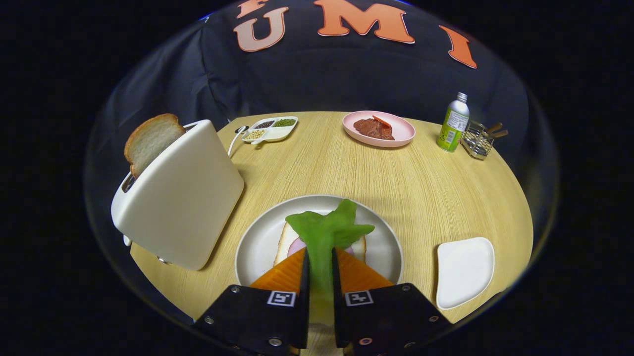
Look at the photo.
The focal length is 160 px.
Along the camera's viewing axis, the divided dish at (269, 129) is forty-four centimetres out.
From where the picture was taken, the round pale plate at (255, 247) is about nineteen centimetres away.
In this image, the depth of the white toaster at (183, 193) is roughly fourteen centimetres.
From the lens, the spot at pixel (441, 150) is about thirty-six centimetres away.
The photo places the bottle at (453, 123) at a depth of twenty-eight centimetres.
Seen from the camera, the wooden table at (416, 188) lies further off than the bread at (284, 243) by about eight centimetres.
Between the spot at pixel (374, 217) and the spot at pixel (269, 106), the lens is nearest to the spot at pixel (374, 217).
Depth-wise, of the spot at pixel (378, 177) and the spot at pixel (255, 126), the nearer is the spot at pixel (378, 177).
